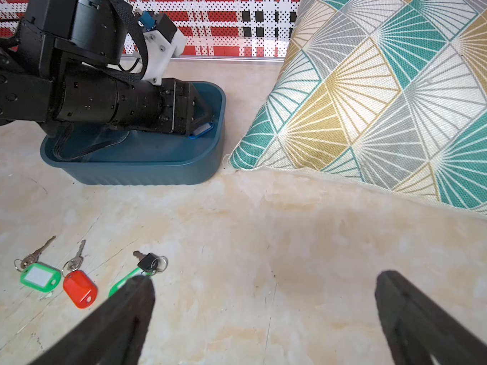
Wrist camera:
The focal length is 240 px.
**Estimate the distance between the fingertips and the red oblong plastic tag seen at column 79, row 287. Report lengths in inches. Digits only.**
11.5

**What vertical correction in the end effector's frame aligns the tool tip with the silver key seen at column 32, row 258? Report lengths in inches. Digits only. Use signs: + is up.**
-6.1

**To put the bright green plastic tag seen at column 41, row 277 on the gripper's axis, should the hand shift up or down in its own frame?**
down

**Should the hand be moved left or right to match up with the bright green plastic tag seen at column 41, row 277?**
left

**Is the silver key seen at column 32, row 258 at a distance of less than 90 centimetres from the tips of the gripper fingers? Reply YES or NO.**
YES

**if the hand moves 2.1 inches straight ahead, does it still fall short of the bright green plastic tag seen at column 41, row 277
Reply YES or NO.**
YES

